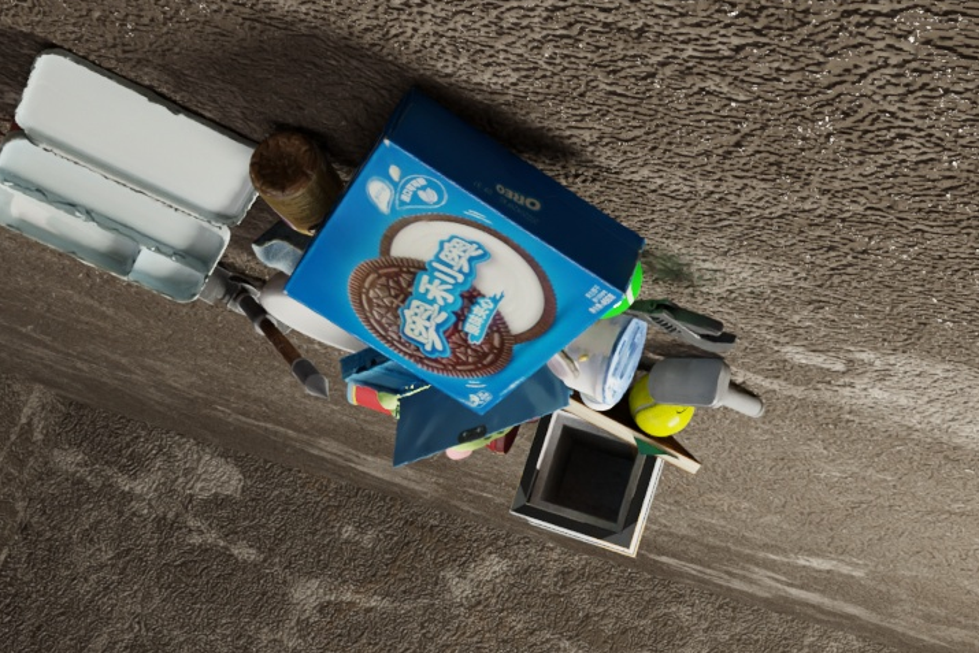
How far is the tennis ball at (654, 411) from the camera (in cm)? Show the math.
Edge pixels: (629, 390), (682, 430)
Physical size across the view ≈ 6.7 cm
Size in pixels = √((682 − 629)² + (430 − 390)²) = 66 px
Focal length ≈ 1260 px
Distance from the camera = focal length × physical size / size in pixels = 1260 × 6.7 / 66 = 127.9 cm
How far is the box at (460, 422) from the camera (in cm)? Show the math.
Edge pixels: (342, 378), (569, 400)
Physical size across the view ≈ 22.0 cm
Size in pixels = √((569 − 342)² + (400 − 378)²) = 228 px
Distance from the camera = focal length × physical size / size in pixels = 1260 × 22.0 / 228 = 121.6 cm
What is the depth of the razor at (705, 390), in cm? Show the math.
Edge pixels: (647, 385), (763, 402)
Physical size across the view ≈ 11.4 cm
Size in pixels = √((763 − 647)² + (402 − 385)²) = 117 px
Distance from the camera = focal length × physical size / size in pixels = 1260 × 11.4 / 117 = 122.8 cm
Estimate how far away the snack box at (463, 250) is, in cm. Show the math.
Edge pixels: (369, 154), (612, 308)
Physical size across the view ≈ 21.3 cm
Size in pixels = √((612 − 369)² + (308 − 154)²) = 288 px
Distance from the camera = focal length × physical size / size in pixels = 1260 × 21.3 / 288 = 93.2 cm
